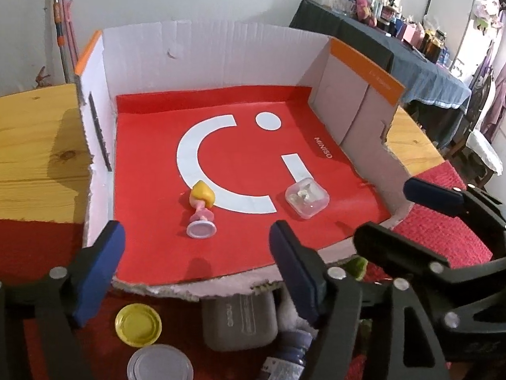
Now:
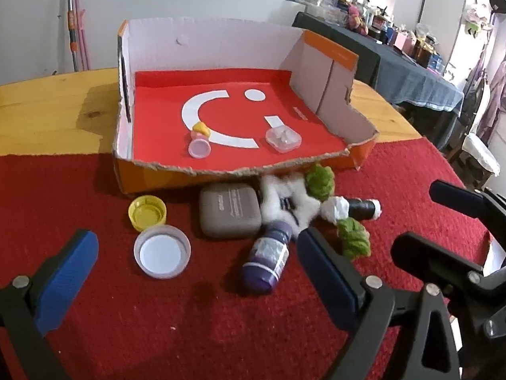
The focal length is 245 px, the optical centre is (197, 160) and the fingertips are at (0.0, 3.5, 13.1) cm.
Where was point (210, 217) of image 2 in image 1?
[217, 333]
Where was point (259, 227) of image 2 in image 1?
[274, 337]
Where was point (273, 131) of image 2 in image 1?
[294, 188]
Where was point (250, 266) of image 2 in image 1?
out of view
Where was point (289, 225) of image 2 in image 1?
[309, 336]
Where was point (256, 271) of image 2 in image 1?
out of view
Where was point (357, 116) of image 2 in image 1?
[394, 163]
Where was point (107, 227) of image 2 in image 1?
[89, 343]
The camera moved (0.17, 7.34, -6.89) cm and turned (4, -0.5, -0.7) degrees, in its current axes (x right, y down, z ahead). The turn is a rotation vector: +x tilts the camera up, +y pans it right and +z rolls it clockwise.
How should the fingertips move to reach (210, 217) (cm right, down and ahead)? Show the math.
In image 1: (217, 333)
Lens distortion: too large to triangulate
Depth by eye ~ 18.3 cm
Right of the camera = (x - centre x) * depth / focal length = (210 - 197) * 18.3 / 245 = 1.0 cm
Down from the camera = (y - centre y) * depth / focal length = (217 - 160) * 18.3 / 245 = 4.3 cm
From the fingertips = (right, down, depth) - fingertips = (1.0, 4.3, 18.3) - (0.0, 3.5, 13.1) = (1.0, 0.8, 5.2) cm
Between the fingers? no
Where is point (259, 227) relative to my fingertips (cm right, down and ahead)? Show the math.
In image 1: (274, 337)
Lens distortion: too large to triangulate
Depth by eye ~ 18.3 cm
Right of the camera ~ 4.9 cm
Down from the camera ~ 5.2 cm
From the fingertips = (right, down, depth) - fingertips = (4.9, 5.2, 18.3) - (0.0, 3.5, 13.1) = (4.9, 1.7, 5.2) cm
Between the fingers? no
